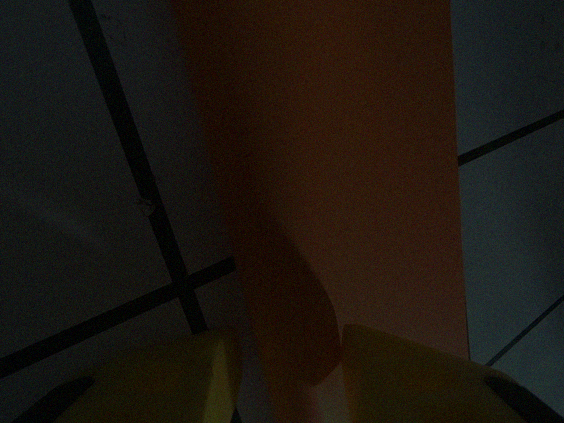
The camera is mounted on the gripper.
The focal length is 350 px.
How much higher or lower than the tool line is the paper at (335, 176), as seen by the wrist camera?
1.6 in up
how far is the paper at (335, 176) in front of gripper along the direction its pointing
0.6 in
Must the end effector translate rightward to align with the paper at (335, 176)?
Yep
